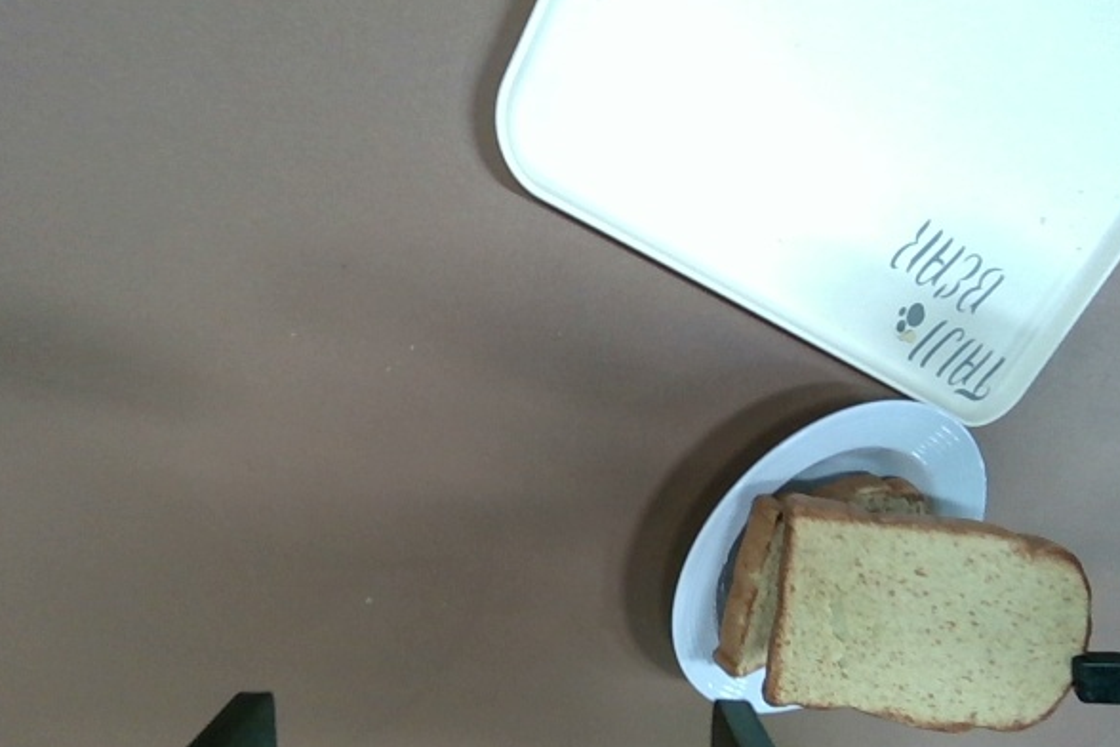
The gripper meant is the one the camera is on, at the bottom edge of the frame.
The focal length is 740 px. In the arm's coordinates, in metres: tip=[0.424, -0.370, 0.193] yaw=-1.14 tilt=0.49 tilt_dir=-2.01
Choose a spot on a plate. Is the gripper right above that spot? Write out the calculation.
Plate: at (898, 441)
Going straight down, the gripper lands at: (371, 412)
Offset right in the picture ≈ 0.286 m
Offset up in the picture ≈ -0.052 m
Picture right, in the arm's axes = (cos(yaw), sin(yaw)) = (cos(-1.14), sin(-1.14)) = (0.418, -0.909)
Picture up, in the arm's axes = (-sin(yaw), cos(yaw)) = (0.909, 0.418)
Move = offset right * picture right + offset up * picture up = 0.286 * (0.418, -0.909) + (-0.052) * (0.909, 0.418) = (0.072, -0.282) m
Goal = tip + move = (0.424, -0.370) + (0.072, -0.282) = (0.496, -0.652) m
Distance to move = sqrt(0.072^2 + (-0.282)^2) = 0.291 m
Lined up (within 0.02 m)? 0.291 >= 0.02, so no
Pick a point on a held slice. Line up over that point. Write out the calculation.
Held slice: at (926, 620)
Going straight down, the gripper lands at: (371, 412)
Offset right in the picture ≈ 0.264 m
Offset up in the picture ≈ -0.126 m
Picture right, in the arm's axes = (cos(yaw), sin(yaw)) = (cos(-1.14), sin(-1.14)) = (0.418, -0.909)
Picture up, in the arm's axes = (-sin(yaw), cos(yaw)) = (0.909, 0.418)
Move = offset right * picture right + offset up * picture up = 0.264 * (0.418, -0.909) + (-0.126) * (0.909, 0.418) = (-0.004, -0.293) m
Goal = tip + move = (0.424, -0.370) + (-0.004, -0.293) = (0.420, -0.663) m
Distance to move = sqrt((-0.004)^2 + (-0.293)^2) = 0.293 m
Lined up already (within 0.02 m)? 0.293 >= 0.02, so no
